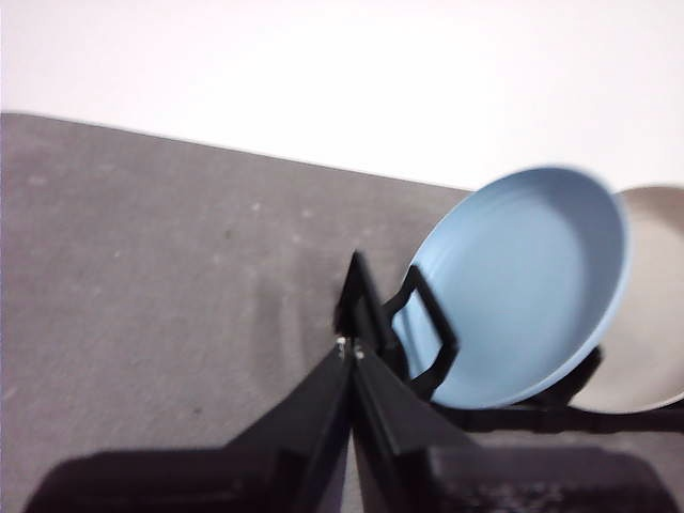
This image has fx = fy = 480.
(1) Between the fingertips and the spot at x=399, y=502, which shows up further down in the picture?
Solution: The spot at x=399, y=502 is further down in the picture.
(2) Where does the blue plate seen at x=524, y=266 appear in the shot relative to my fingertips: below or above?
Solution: The blue plate seen at x=524, y=266 appears above the fingertips in the shot.
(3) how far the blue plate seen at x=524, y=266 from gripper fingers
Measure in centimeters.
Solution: 29.0cm away.
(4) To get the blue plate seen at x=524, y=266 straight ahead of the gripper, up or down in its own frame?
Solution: It's down in the gripper's frame.
